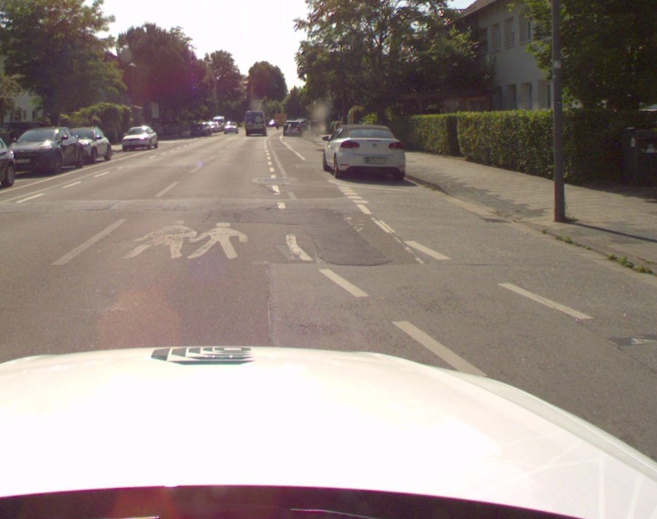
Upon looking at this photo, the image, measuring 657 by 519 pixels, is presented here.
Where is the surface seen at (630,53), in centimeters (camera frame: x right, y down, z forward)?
(616, -434, 1386)

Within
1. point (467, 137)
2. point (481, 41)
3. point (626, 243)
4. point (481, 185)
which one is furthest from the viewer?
point (481, 41)

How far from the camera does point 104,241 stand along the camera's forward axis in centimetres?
727

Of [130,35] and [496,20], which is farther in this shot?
[130,35]

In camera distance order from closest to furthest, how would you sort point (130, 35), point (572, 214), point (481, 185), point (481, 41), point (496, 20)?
1. point (572, 214)
2. point (481, 185)
3. point (496, 20)
4. point (481, 41)
5. point (130, 35)

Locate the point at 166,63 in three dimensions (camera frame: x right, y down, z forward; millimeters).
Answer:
(-17171, -20205, 60971)

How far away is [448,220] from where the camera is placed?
9551 mm

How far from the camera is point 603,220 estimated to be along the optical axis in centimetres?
977

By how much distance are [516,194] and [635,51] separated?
14.6 feet

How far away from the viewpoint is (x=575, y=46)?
43.9 ft

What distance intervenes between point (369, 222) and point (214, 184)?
238 inches

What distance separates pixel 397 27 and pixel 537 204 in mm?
23228

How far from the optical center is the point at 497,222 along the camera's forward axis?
9.65 m

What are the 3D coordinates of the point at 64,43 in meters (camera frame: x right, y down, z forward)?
(-15.21, -11.95, 31.65)

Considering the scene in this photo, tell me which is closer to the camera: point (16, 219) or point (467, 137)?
point (16, 219)

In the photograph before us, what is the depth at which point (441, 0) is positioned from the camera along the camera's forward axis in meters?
33.0

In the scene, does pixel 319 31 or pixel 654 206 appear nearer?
pixel 654 206

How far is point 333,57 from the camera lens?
33.1 metres

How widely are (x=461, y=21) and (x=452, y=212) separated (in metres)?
26.7

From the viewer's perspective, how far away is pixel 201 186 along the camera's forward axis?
13.9 meters

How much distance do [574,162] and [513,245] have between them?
6526mm

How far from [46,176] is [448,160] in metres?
12.7

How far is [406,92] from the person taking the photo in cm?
3140
